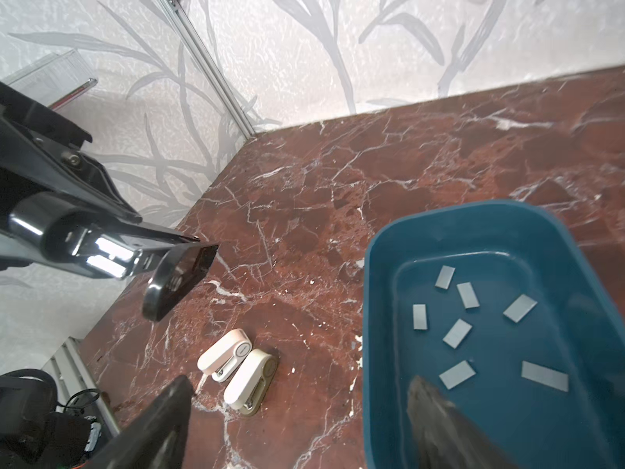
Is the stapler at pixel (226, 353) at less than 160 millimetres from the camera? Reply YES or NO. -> NO
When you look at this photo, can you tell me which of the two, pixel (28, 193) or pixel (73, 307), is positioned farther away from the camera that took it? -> Of pixel (28, 193) and pixel (73, 307), the more remote from the camera is pixel (73, 307).
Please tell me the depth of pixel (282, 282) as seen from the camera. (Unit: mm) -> In this image, the depth of pixel (282, 282) is roughly 411 millimetres.
